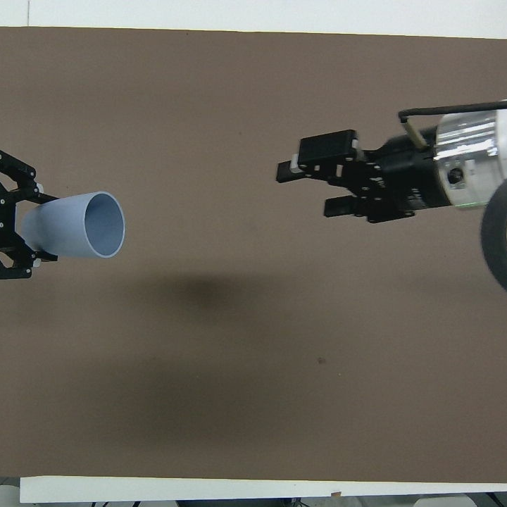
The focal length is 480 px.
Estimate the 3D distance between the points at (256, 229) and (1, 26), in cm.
60.1
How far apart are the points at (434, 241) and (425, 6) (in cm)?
44.2
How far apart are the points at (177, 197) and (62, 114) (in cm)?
26.2
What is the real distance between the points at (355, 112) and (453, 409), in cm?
55.5
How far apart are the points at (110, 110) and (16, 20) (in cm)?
24.3
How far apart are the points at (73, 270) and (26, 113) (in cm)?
30.1
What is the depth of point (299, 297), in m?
0.847
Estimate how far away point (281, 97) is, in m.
0.878
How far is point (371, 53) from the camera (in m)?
0.883
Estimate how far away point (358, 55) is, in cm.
88.3
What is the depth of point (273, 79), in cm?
88.2
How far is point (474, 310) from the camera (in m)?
0.844
